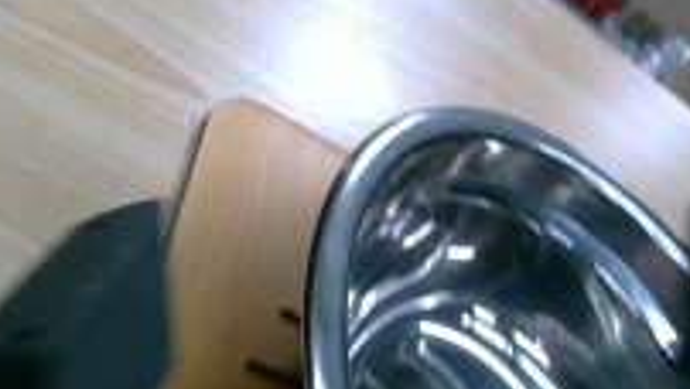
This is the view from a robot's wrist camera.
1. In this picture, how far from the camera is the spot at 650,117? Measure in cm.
37.4cm
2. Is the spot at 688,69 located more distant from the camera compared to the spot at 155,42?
yep
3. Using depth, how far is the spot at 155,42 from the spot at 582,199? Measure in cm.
11.7cm
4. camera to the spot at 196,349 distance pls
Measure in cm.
14.8cm
